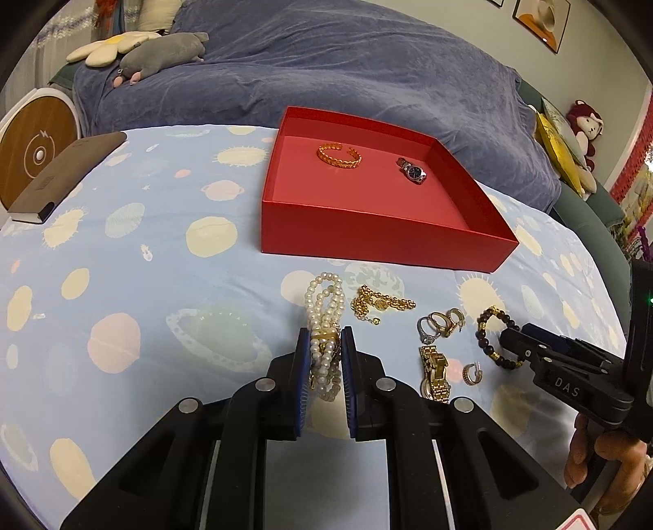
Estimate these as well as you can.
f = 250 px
- quick check: the surface at <483, 388> or the surface at <256, 170> closer to cam?
= surface at <483, 388>
- Quick one: depth of the surface at <426, 244> in cm?
= 19.3
- Guess how far the surface at <207, 161> is from the lens. Give it in cm.
= 25.6
- What's the straight distance from the surface at <165, 227> over to the surface at <385, 167> in cm?
= 28.3
- Is the surface at <165, 227> nearer to the point the photo was taken from than the surface at <166, 139>? (yes/no)
= yes
- Tell me the distance between the camera and the surface at <385, 167>. Give it in cm.
= 32.4
- Kindly provide the distance between the surface at <256, 170> and the surface at <426, 244>. Give it in cm.
= 19.5
